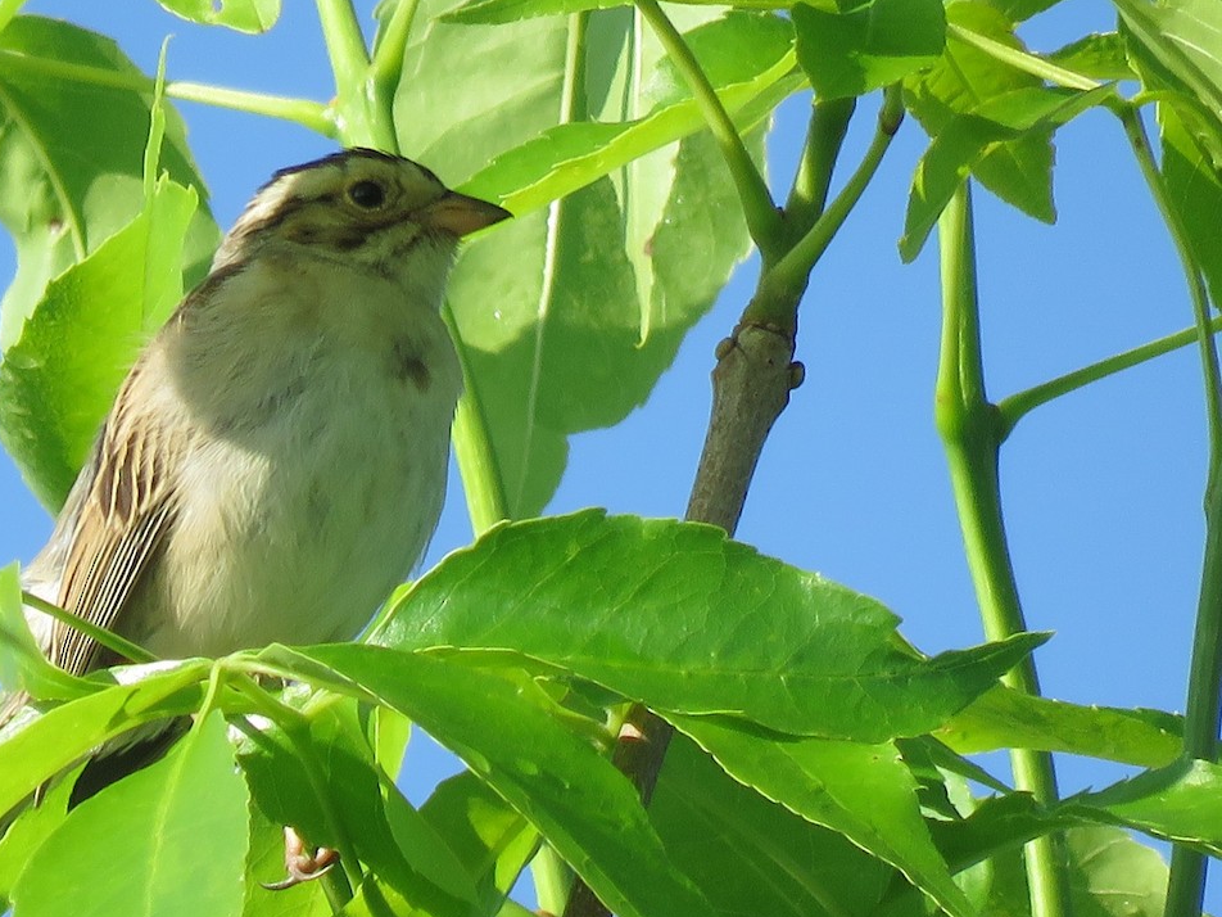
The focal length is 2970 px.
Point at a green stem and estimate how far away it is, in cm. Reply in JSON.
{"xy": [172, 89], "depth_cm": 41.2}
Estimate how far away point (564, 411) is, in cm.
41.9
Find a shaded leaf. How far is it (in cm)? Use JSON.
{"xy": [89, 342], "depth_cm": 37.5}
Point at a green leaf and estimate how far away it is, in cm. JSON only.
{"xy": [675, 659], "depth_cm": 29.8}
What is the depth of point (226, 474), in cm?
49.4
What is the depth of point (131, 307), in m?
0.370
